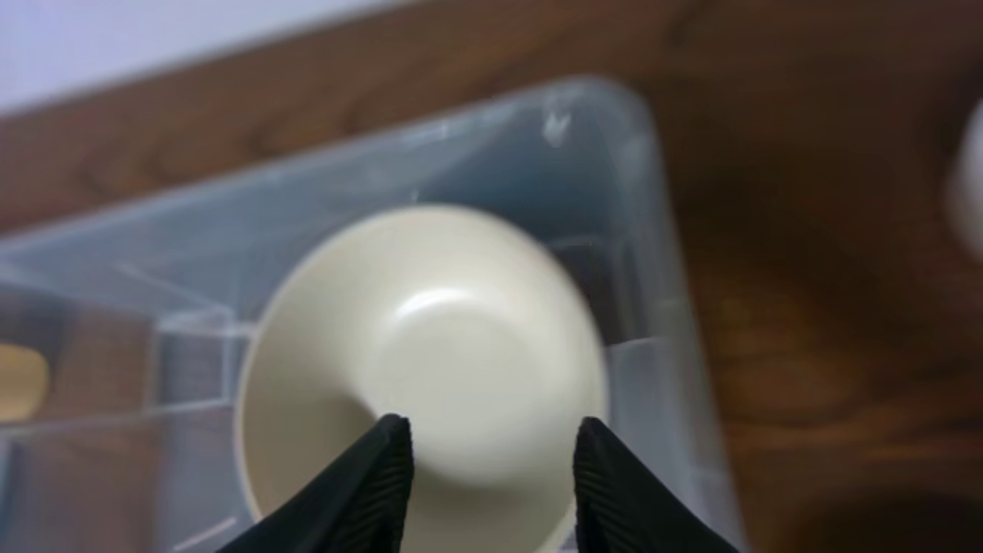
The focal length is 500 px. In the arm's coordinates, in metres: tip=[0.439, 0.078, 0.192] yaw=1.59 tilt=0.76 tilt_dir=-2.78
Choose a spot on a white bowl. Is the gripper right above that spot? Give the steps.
White bowl: pixel (427, 324)
Where the gripper would land: (597, 432)
Offset right in the image ≈ -0.079 m
Offset up in the image ≈ 0.055 m
Image right, in the arm's axes = (cos(yaw), sin(yaw)) = (cos(1.59), sin(1.59)) = (-0.019, 1.000)
Image up, in the arm's axes = (-sin(yaw), cos(yaw)) = (-1.000, -0.019)
Move = offset right × image right + offset up × image up = -0.079 × (-0.019, 1.000) + 0.055 × (-1.000, -0.019) = (-0.053, -0.080) m
New position = tip + move = (0.439, 0.078) + (-0.053, -0.080) = (0.386, -0.002) m
Length of the move = √((-0.053)² + (-0.080)²) = 0.096 m
Lined up (within 0.02 m)? 0.096 ≥ 0.02, so no
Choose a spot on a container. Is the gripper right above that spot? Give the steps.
Container: pixel (139, 284)
Where the gripper would land: (597, 432)
Offset right in the image ≈ -0.250 m
Offset up in the image ≈ 0.081 m
Image right, in the arm's axes = (cos(yaw), sin(yaw)) = (cos(1.59), sin(1.59)) = (-0.019, 1.000)
Image up, in the arm's axes = (-sin(yaw), cos(yaw)) = (-1.000, -0.019)
Move = offset right × image right + offset up × image up = -0.250 × (-0.019, 1.000) + 0.081 × (-1.000, -0.019) = (-0.076, -0.252) m
New position = tip + move = (0.439, 0.078) + (-0.076, -0.252) = (0.363, -0.174) m
Length of the move = √((-0.076)² + (-0.252)²) = 0.263 m
Lined up (within 0.02 m)? 0.263 ≥ 0.02, so no
